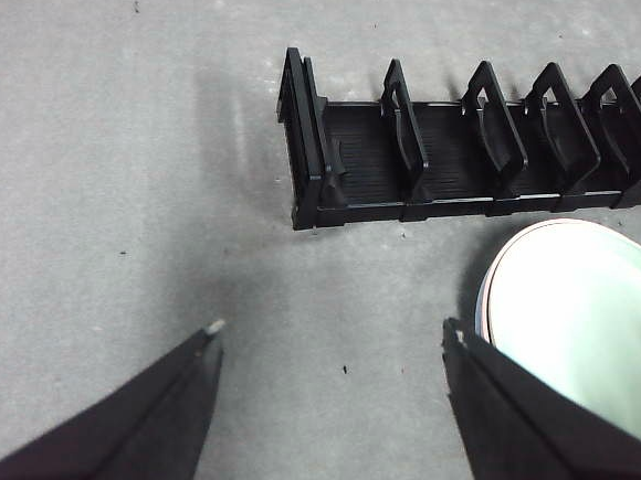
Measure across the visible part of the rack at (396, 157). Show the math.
Physical size ≈ 12.7 cm
Edge pixels: (478, 65), (478, 213)
Size in pixels = 213 − 65 = 148 px
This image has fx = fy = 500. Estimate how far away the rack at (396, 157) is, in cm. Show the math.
Depth = focal length × physical size ÷ size in pixels = 500 × 12.7 ÷ 148 = 42.9 cm
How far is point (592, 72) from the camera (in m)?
0.56
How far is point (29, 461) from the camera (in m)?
0.07
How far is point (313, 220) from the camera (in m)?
0.39
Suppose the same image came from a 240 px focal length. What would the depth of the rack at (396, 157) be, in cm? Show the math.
Depth = focal length × physical size ÷ size in pixels = 240 × 12.7 ÷ 148 = 20.6 cm
